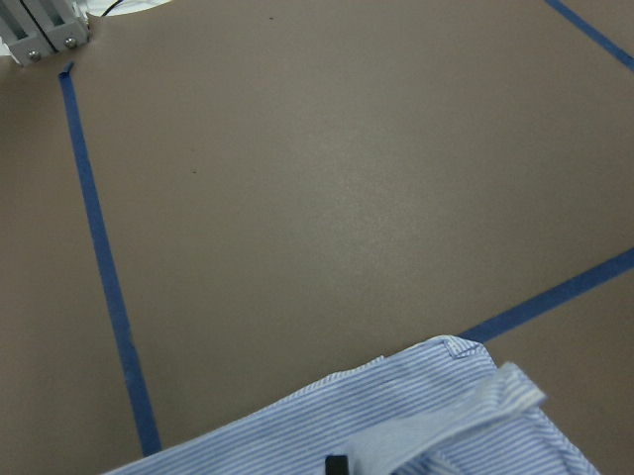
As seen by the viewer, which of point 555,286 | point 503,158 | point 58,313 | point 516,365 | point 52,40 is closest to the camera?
point 516,365

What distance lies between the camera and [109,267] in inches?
11.54

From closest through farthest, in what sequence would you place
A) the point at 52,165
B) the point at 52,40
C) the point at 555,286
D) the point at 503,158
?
the point at 555,286 < the point at 503,158 < the point at 52,165 < the point at 52,40

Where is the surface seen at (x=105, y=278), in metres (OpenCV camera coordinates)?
(-0.134, 0.027, 0.289)

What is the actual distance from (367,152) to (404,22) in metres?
0.146

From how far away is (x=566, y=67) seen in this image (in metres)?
0.342

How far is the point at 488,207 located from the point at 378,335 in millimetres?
110

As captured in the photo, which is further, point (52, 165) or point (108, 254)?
point (52, 165)

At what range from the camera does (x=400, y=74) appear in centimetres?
35.6

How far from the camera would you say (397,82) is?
0.352 meters

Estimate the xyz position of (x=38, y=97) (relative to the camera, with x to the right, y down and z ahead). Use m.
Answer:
(-0.236, -0.117, 0.385)

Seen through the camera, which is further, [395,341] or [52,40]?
[52,40]

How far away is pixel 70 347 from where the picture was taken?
26.7cm

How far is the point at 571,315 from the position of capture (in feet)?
0.811

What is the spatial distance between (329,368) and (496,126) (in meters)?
0.204

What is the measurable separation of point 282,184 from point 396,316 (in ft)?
0.394

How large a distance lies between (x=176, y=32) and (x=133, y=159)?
0.148 meters

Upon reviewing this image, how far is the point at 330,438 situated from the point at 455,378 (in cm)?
7.0

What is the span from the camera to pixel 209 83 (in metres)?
0.374

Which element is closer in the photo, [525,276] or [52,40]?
[525,276]

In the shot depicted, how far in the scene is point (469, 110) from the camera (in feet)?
1.083

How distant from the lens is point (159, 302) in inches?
10.89

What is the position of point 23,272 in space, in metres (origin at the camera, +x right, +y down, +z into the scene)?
(-0.192, 0.024, 0.298)
